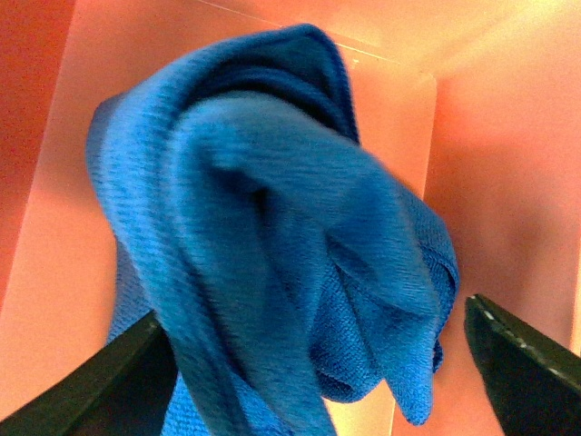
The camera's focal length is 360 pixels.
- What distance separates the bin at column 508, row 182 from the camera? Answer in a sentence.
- The depth is 168 mm.
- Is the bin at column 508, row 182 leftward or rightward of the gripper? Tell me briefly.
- Confirmed: right.
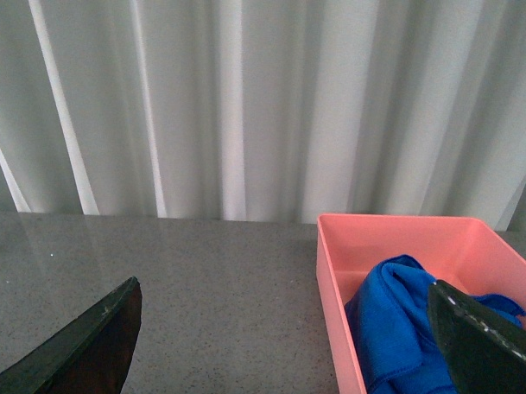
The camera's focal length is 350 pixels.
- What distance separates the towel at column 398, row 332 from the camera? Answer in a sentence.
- The depth is 356 mm.
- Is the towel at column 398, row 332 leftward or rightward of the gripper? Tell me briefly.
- Confirmed: right.
